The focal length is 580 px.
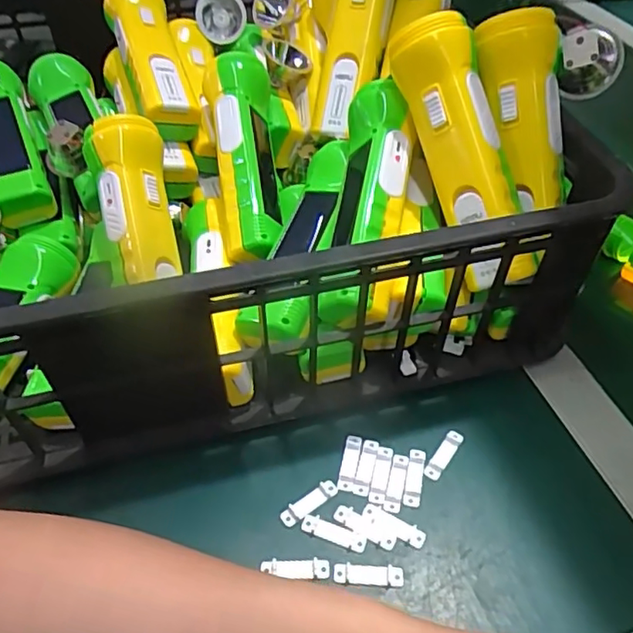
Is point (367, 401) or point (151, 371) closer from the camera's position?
point (151, 371)

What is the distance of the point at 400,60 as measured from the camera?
1.161 feet

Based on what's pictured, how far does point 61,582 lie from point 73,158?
302mm

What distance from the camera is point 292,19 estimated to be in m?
0.51

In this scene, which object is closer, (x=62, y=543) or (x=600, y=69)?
(x=62, y=543)

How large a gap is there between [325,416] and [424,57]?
0.23m

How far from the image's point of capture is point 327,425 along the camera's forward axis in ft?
1.22

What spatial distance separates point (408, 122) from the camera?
1.214 ft

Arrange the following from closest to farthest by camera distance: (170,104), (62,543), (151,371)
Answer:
(62,543), (151,371), (170,104)

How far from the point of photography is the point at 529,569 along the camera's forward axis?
1.056 ft

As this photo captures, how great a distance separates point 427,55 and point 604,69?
118mm

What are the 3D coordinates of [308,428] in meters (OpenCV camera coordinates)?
(-0.005, 0.072, 0.370)

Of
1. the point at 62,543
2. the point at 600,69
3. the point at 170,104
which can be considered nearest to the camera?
the point at 62,543

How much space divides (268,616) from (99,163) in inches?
11.72

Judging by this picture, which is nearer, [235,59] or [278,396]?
[278,396]

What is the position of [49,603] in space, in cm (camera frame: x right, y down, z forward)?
(-11.5, 12.4, 25.1)

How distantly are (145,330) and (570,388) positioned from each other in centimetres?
28.3

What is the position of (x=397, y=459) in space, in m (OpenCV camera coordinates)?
(0.050, 0.088, 0.357)

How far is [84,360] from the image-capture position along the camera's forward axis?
29.3 cm

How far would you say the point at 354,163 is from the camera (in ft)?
1.62

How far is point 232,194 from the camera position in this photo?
403mm

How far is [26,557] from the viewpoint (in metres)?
0.26

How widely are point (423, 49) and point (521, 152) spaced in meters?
0.09
